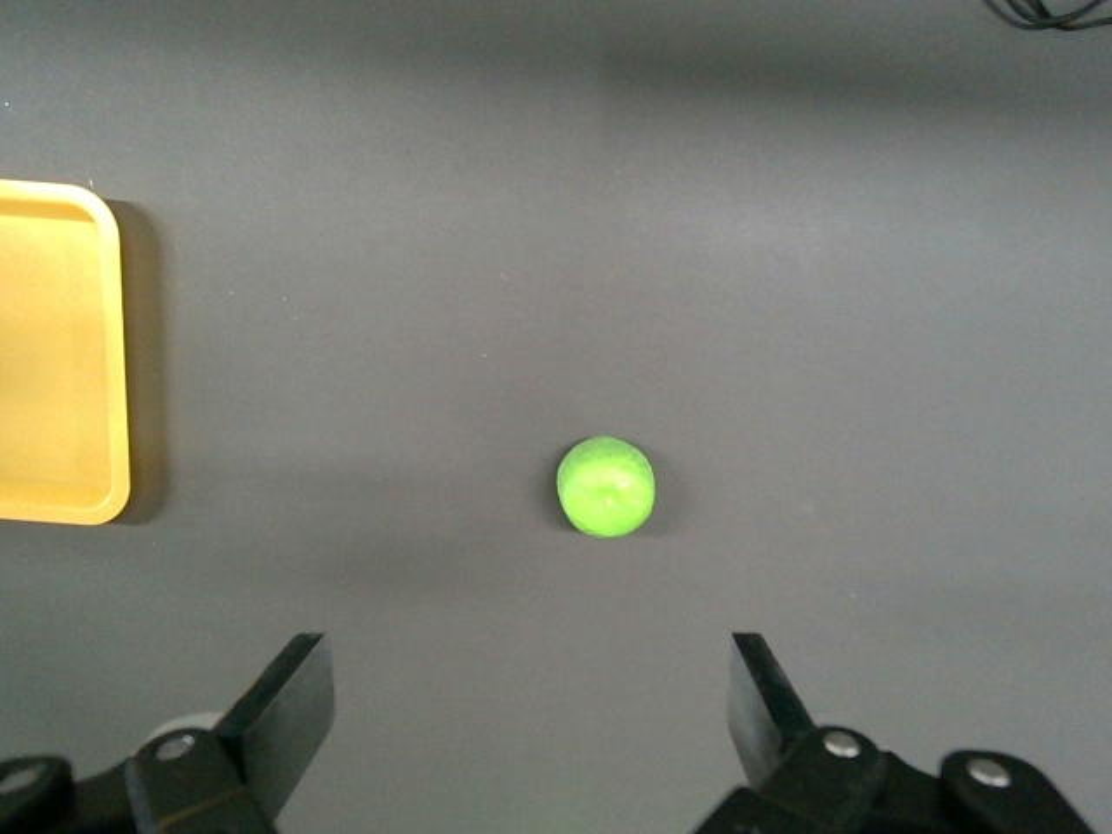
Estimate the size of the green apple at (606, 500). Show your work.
Physical span: about 7.4 cm
Opposite edges: (606, 436), (606, 536)
Span in pixels = 536 - 436 = 100 px
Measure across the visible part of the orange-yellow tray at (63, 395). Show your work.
Physical span: about 26.4 cm
Opposite edges: (65, 186), (65, 522)
Span in pixels = 522 - 186 = 336 px
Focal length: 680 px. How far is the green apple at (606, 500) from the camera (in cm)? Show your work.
Distance = focal length * physical span / span in pixels = 680 * 7.4 / 100 = 50.3 cm
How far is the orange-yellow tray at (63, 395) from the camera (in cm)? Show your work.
Distance = focal length * physical span / span in pixels = 680 * 26.4 / 336 = 53.4 cm
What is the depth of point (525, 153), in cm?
50.6
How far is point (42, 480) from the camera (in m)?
0.559
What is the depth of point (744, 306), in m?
0.522
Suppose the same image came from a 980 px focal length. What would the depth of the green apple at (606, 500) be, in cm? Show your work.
Distance = focal length * physical span / span in pixels = 980 * 7.4 / 100 = 72.5 cm
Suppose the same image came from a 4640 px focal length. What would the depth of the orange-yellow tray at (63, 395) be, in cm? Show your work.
Distance = focal length * physical span / span in pixels = 4640 * 26.4 / 336 = 364.6 cm
